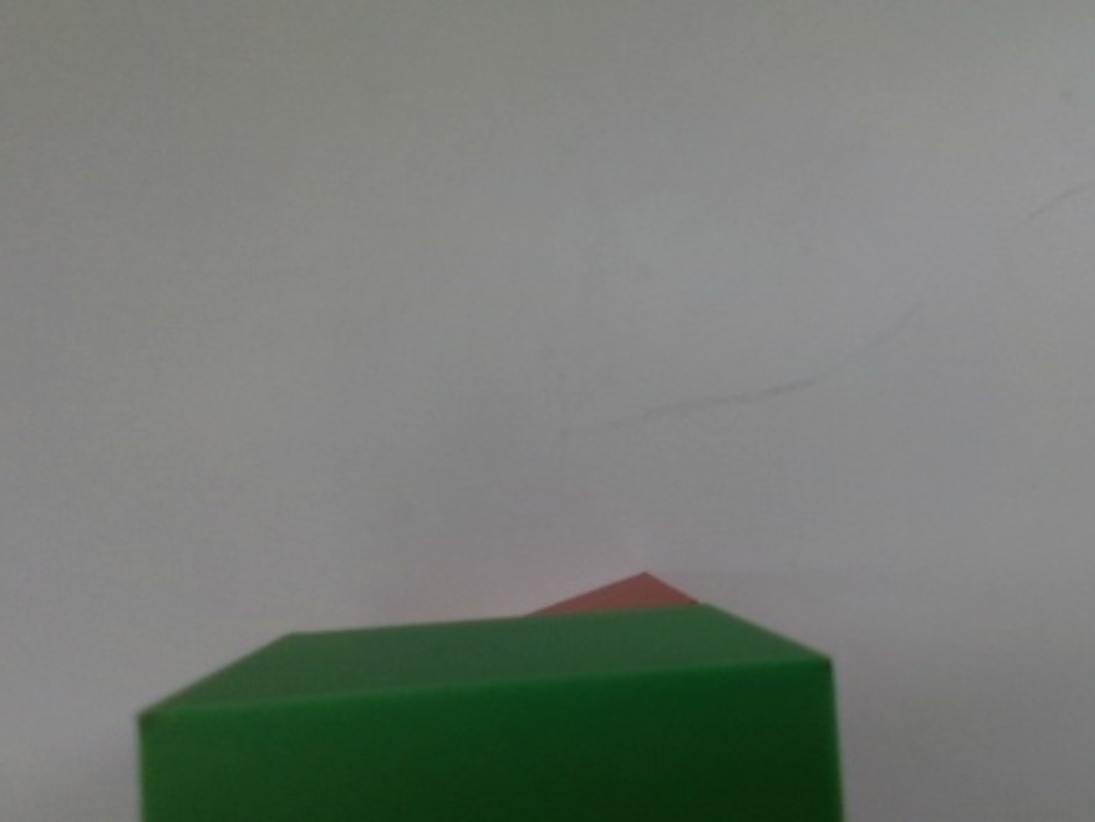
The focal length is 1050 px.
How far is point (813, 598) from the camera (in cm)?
17.4
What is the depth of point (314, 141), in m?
0.176
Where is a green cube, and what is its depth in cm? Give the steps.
Pixel: (493, 736)
Opposite edges: (141, 722), (834, 722)
Size in the image = 834 - 141 = 693 px
True size ≈ 6.5 cm
Distance = focal length * true size / size in the image = 1050 * 6.5 / 693 = 9.8 cm
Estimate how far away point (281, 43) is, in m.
0.176
